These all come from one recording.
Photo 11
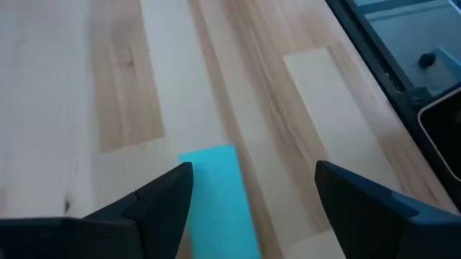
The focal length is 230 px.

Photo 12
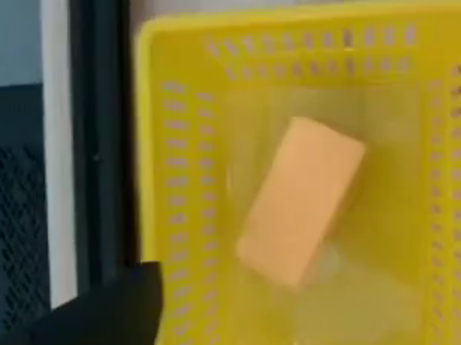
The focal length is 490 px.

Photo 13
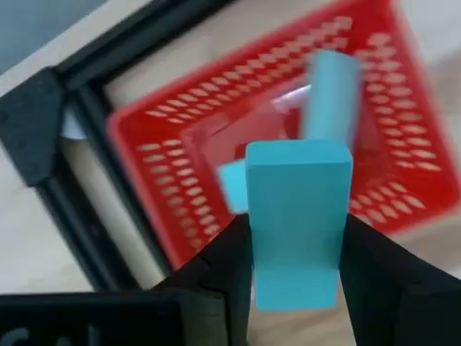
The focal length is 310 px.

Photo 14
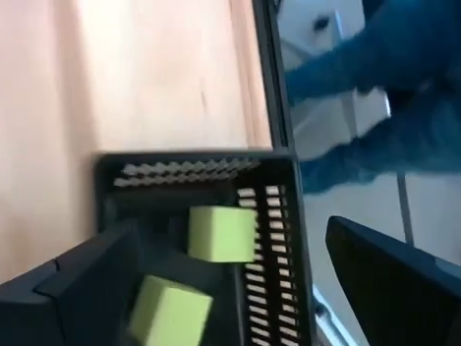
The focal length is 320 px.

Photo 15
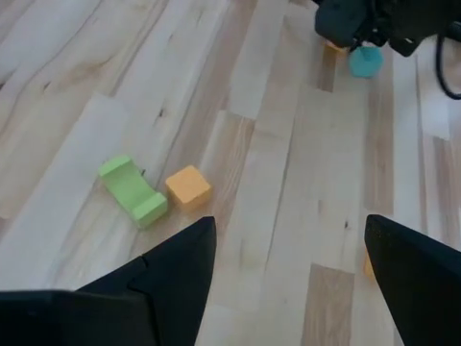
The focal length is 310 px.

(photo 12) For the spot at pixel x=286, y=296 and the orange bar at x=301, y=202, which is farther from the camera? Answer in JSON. {"answer": "spot at pixel x=286, y=296"}
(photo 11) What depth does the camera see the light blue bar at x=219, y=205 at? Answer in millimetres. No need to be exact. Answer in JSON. {"answer_mm": 104}
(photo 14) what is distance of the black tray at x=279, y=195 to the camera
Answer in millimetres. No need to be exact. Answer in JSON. {"answer_mm": 188}
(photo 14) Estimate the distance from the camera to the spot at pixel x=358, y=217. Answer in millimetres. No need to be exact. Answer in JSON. {"answer_mm": 1491}
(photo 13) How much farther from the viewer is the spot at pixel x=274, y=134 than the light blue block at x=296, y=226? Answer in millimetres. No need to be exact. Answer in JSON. {"answer_mm": 117}
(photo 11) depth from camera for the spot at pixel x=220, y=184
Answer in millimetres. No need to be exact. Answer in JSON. {"answer_mm": 108}
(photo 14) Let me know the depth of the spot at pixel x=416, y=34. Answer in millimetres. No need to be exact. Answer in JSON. {"answer_mm": 683}
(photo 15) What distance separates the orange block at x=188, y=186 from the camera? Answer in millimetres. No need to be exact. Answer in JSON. {"answer_mm": 283}
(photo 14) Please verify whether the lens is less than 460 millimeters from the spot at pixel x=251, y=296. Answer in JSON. {"answer": true}
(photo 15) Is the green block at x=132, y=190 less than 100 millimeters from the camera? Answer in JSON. {"answer": false}
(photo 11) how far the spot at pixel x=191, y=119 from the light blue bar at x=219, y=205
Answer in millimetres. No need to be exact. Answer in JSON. {"answer_mm": 56}
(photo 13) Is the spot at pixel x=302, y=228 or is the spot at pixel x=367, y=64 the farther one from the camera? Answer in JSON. {"answer": "spot at pixel x=367, y=64"}
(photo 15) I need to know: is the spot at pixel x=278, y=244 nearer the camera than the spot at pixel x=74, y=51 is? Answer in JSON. {"answer": true}
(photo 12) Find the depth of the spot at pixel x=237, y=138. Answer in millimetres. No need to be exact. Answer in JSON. {"answer_mm": 216}
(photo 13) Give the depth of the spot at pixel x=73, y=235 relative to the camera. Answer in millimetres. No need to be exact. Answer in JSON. {"answer_mm": 231}
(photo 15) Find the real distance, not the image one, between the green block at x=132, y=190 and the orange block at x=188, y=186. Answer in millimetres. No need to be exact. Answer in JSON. {"answer_mm": 52}
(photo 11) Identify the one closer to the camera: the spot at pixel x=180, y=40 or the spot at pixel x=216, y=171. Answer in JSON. {"answer": "spot at pixel x=216, y=171"}
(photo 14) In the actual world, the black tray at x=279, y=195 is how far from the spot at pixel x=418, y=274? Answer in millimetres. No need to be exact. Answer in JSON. {"answer_mm": 118}
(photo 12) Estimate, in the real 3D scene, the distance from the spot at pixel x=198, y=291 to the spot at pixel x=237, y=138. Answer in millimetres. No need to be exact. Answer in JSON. {"answer_mm": 69}
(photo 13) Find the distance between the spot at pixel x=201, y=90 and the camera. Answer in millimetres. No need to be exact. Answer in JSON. {"answer_mm": 174}
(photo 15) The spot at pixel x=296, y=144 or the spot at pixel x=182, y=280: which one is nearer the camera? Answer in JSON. {"answer": "spot at pixel x=182, y=280"}
